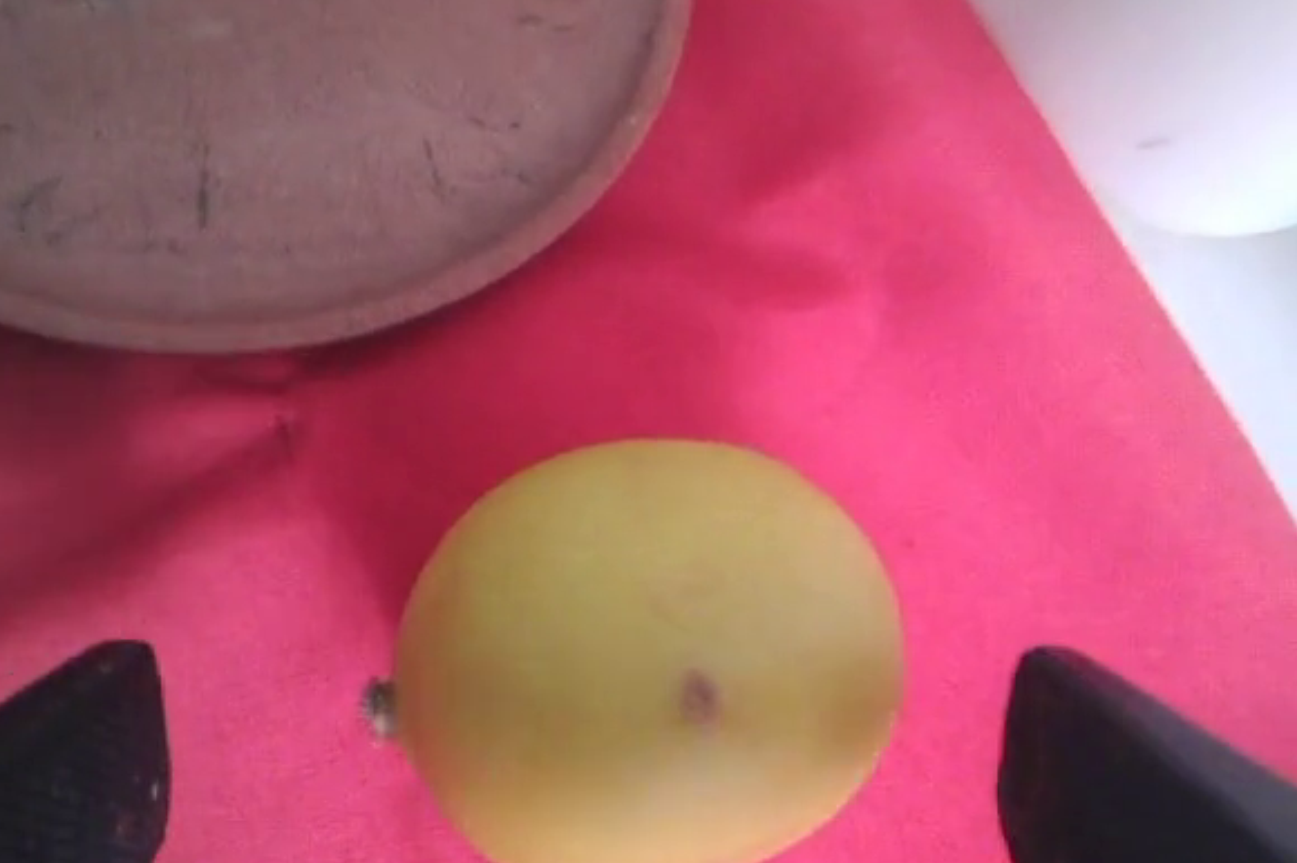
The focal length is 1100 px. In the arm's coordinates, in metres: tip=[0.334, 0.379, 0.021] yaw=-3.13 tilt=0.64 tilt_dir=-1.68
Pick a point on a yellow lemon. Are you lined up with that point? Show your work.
Yellow lemon: pixel (654, 665)
Where the gripper would land, going straight down: (576, 710)
Error right in the picture ≈ 0.007 m
Error up in the picture ≈ 0.005 m
Picture right, in the arm's axes = (cos(yaw), sin(yaw)) = (cos(-3.13), sin(-3.13)) = (-1.000, -0.012)
Picture up, in the arm's axes = (-sin(yaw), cos(yaw)) = (0.012, -1.000)
Move = error right × picture right + error up × picture up = 0.007 × (-1.000, -0.012) + 0.005 × (0.012, -1.000) = (-0.007, -0.005) m
Goal = tip + move = (0.334, 0.379) + (-0.007, -0.005) = (0.327, 0.374) m
Length of the move = √((-0.007)² + (-0.005)²) = 0.009 m
Lined up (within 0.02 m)? 0.009 < 0.02, so yes
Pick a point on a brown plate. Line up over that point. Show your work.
Brown plate: pixel (253, 106)
Where the gripper would land, going straight down: (576, 710)
Error right in the picture ≈ -0.049 m
Error up in the picture ≈ 0.092 m
Picture right, in the arm's axes = (cos(yaw), sin(yaw)) = (cos(-3.13), sin(-3.13)) = (-1.000, -0.012)
Picture up, in the arm's axes = (-sin(yaw), cos(yaw)) = (0.012, -1.000)
Move = error right × picture right + error up × picture up = -0.049 × (-1.000, -0.012) + 0.092 × (0.012, -1.000) = (0.050, -0.091) m
Goal = tip + move = (0.334, 0.379) + (0.050, -0.091) = (0.384, 0.288) m
Length of the move = √(0.050² + (-0.091)²) = 0.104 m
Lined up before the move (within 0.02 m)? 0.104 ≥ 0.02, so no
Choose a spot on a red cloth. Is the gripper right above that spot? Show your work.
Red cloth: pixel (855, 260)
Where the gripper would land, going straight down: (576, 710)
Error right in the picture ≈ 0.050 m
Error up in the picture ≈ 0.074 m
Picture right, in the arm's axes = (cos(yaw), sin(yaw)) = (cos(-3.13), sin(-3.13)) = (-1.000, -0.012)
Picture up, in the arm's axes = (-sin(yaw), cos(yaw)) = (0.012, -1.000)
Move = error right × picture right + error up × picture up = 0.050 × (-1.000, -0.012) + 0.074 × (0.012, -1.000) = (-0.049, -0.075) m
Goal = tip + move = (0.334, 0.379) + (-0.049, -0.075) = (0.285, 0.304) m
Length of the move = √((-0.049)² + (-0.075)²) = 0.090 m
Lined up (within 0.02 m)? 0.090 ≥ 0.02, so no
